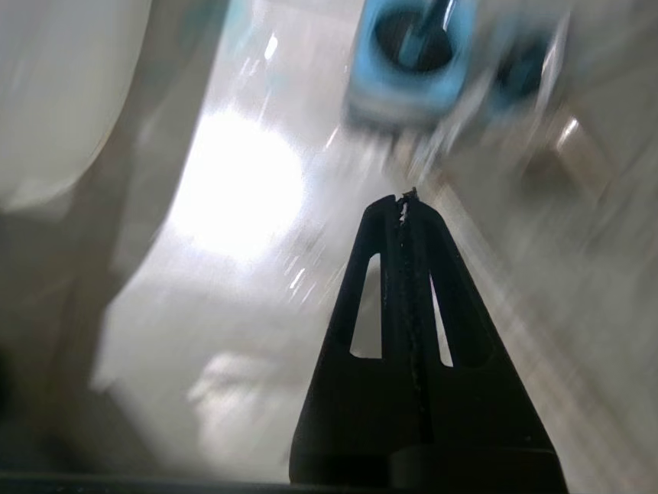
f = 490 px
please estimate depth for the holder near [407, 76]
a: 0.418 m b: 0.090 m c: 0.194 m
a
What's the range from the camera to the spot at pixel [239, 322]?
a: 0.370 m b: 0.579 m c: 0.907 m d: 1.420 m
b
what depth is the spot at pixel [17, 365] at
a: 0.875 m b: 0.238 m c: 0.567 m d: 0.367 m
c
how far is it the holder near [407, 76] to the spot at pixel [594, 190]
a: 0.311 m b: 0.521 m
a
What's the depth of the spot at pixel [293, 242] in this frame?
a: 0.580 m b: 1.329 m c: 0.878 m
a
